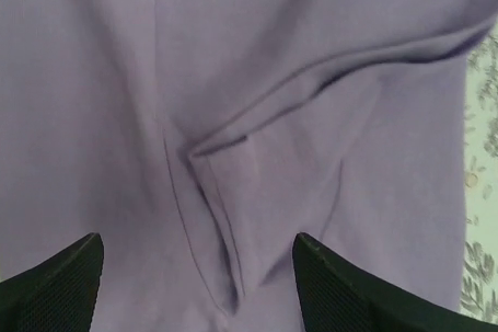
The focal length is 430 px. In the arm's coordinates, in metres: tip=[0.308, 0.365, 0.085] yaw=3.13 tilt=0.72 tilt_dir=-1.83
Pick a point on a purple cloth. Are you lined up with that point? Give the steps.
Purple cloth: at (208, 89)
Where the gripper would land, going straight down: (171, 202)
Error right in the picture: about 0.018 m
Error up in the picture: about 0.054 m
Picture right, in the arm's axes = (cos(yaw), sin(yaw)) = (cos(3.13), sin(3.13)) = (-1.000, 0.012)
Picture up, in the arm's axes = (-sin(yaw), cos(yaw)) = (-0.012, -1.000)
Move = error right * picture right + error up * picture up = 0.018 * (-1.000, 0.012) + 0.054 * (-0.012, -1.000) = (-0.019, -0.054) m
New position = tip + move = (0.308, 0.365) + (-0.019, -0.054) = (0.289, 0.311) m
Length of the move = sqrt((-0.019)^2 + (-0.054)^2) = 0.057 m
Lined up (within 0.02 m)? 0.057 >= 0.02, so no
